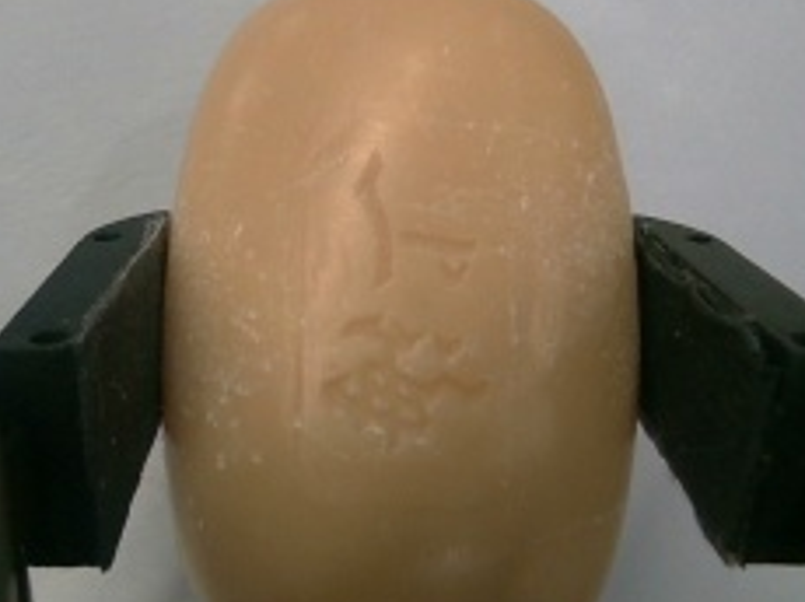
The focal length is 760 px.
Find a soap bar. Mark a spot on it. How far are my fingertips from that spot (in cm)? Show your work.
Where the fingertips would meet: pixel (380, 254), depth ≈ 10.8 cm
Soap bar: pixel (400, 264), depth ≈ 8.2 cm
Ahead = object depth − fingertip depth = 8.2 − 10.8 = -2.6 cm
Right of the fingertips ≈ 0.1 cm
Down from the fingertips ≈ 0.2 cm
Distance = √(ahead² + right² + down²) = √((-2.6)² + 0.1² + 0.2²) = 2.6 cm
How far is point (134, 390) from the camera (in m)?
0.09
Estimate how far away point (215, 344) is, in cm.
8.7
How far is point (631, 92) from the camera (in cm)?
13.7
